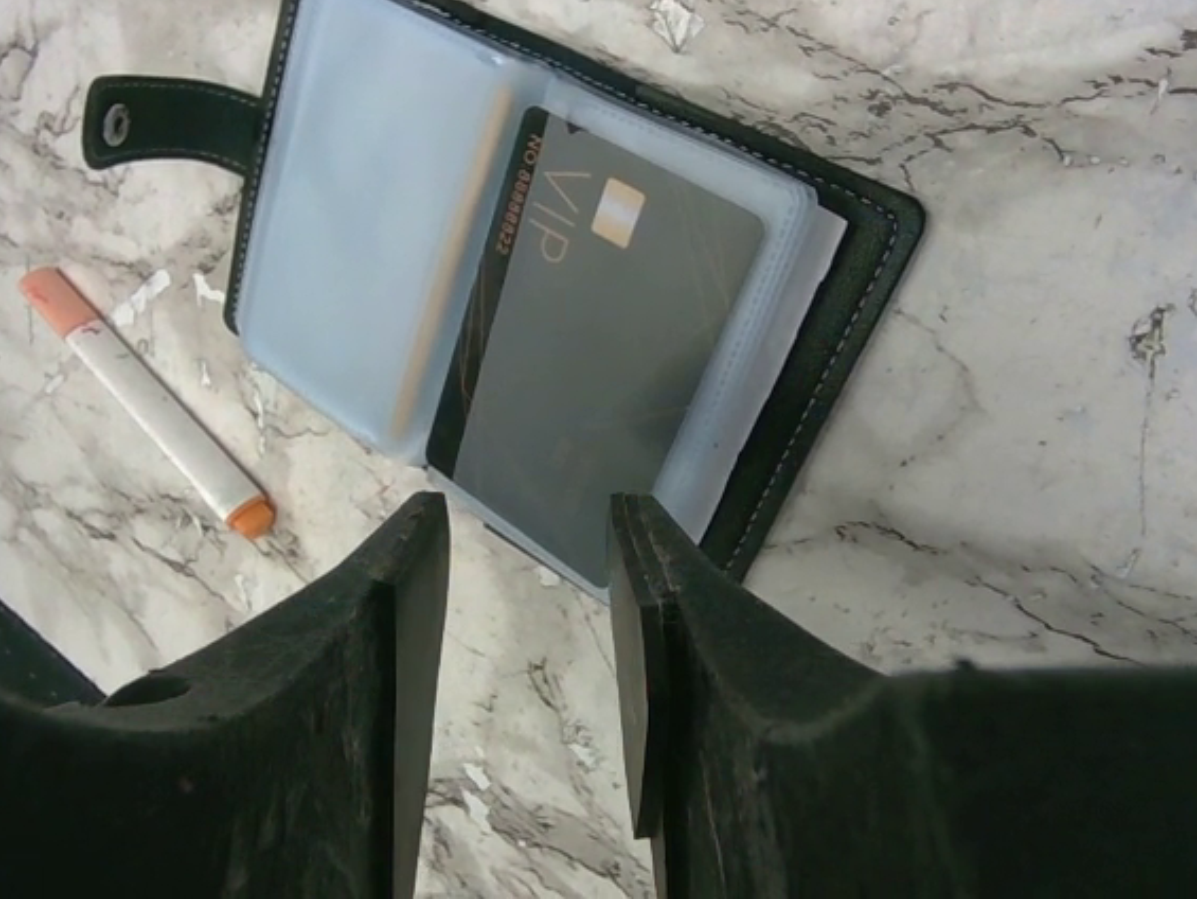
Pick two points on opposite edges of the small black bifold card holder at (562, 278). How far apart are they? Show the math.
Real size ≈ 9.9 cm
Opposite edges: (366, 441), (563, 47)
Size in the image = √((563 − 366)² + (441 − 47)²) = 441 px
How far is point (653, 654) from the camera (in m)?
0.091
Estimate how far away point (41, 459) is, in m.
0.334
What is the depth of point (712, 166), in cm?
15.8
